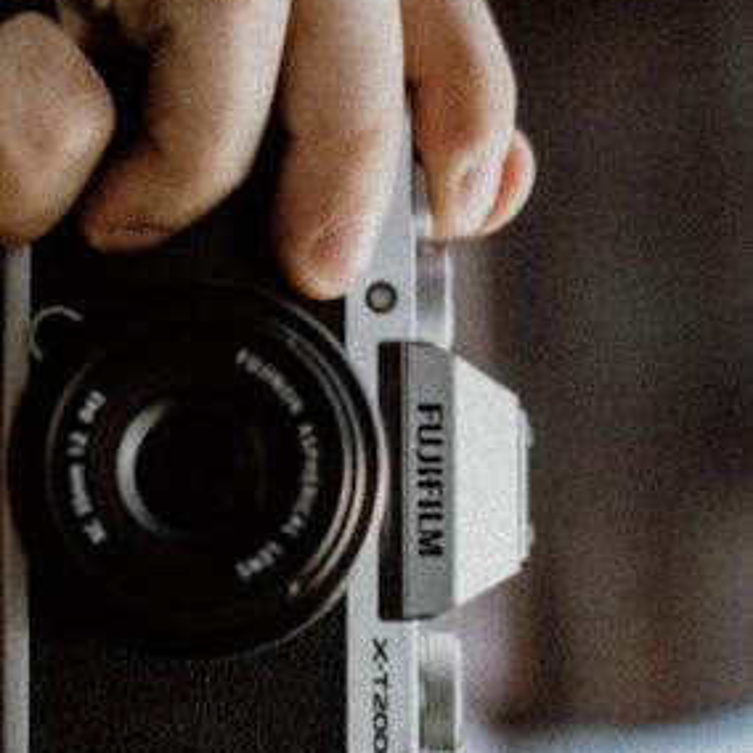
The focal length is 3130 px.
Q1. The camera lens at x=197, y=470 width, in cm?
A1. 6 centimeters

